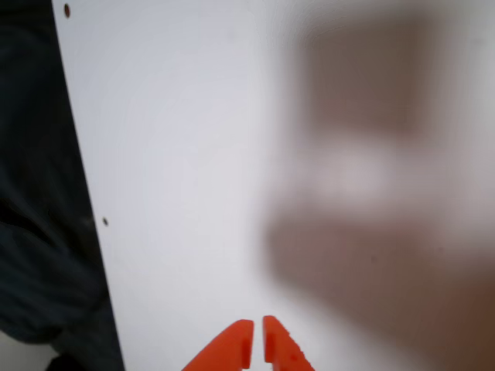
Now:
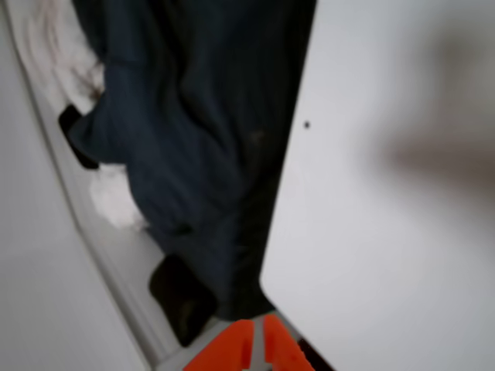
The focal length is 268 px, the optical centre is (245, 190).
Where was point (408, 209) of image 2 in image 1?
[219, 321]
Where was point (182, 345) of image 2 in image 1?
out of view
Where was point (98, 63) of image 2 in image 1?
out of view
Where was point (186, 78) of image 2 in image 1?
out of view
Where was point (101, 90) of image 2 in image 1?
out of view
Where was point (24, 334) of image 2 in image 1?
out of view
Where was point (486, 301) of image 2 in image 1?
out of view
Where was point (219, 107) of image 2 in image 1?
[24, 196]
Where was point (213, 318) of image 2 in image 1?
out of view
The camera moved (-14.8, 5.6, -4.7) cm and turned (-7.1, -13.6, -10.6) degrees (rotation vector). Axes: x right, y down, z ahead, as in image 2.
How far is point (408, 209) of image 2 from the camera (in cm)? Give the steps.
In image 1: (219, 321)
Lens distortion: small
Without the rotation = (219, 321) rotated by (7.1, 13.6, 10.6) degrees = (263, 281)
Parallax in x = 263 - 408 = -145 px
Pixels from centre = 263 - 245 = 18 px
Depth = (focal length × move right - pixels from centre × move ahead) / parallax = (268 × (-14.8) - 18 × (-4.7)) / (-145) = (-3966.4 - (-84.6)) / (-145) = -3881.8 / (-145) = 26.8 cm
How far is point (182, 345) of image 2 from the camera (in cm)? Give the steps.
In image 1: out of view, so can't triangulate
Depth ≈ 83.6 cm
